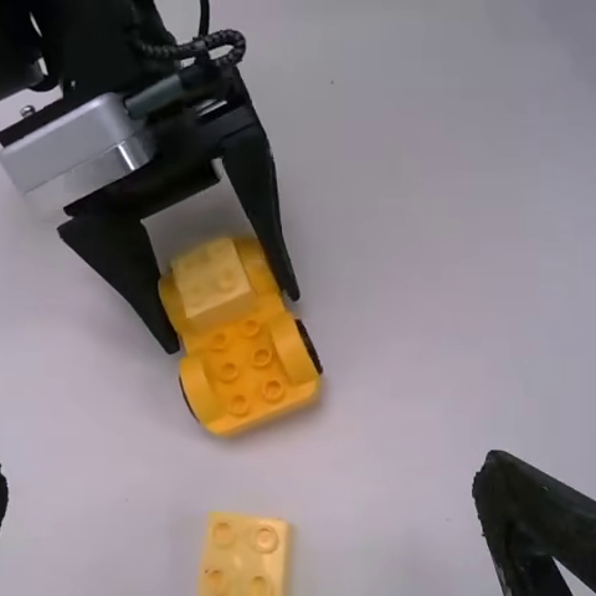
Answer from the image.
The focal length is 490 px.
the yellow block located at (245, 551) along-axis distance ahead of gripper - 2.1 inches
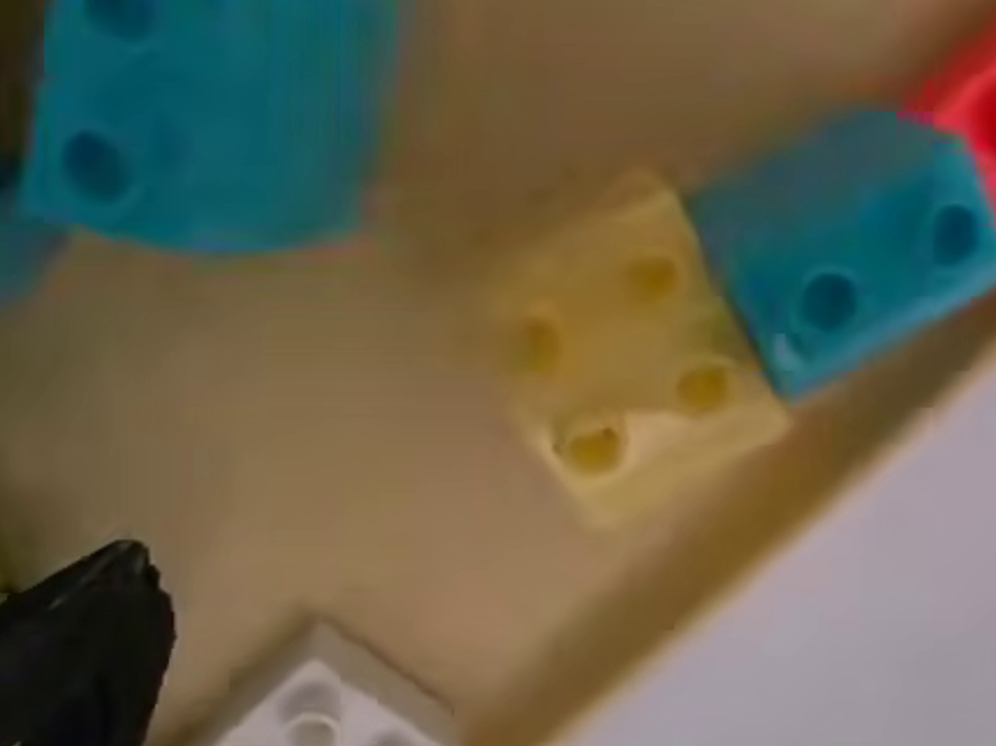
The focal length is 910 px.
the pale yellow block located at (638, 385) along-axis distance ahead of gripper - 1.2 inches
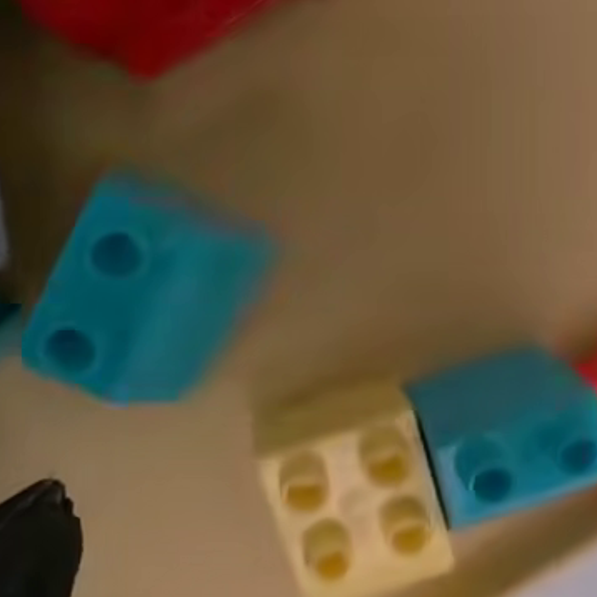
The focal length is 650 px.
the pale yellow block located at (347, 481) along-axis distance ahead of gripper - 1.0 inches
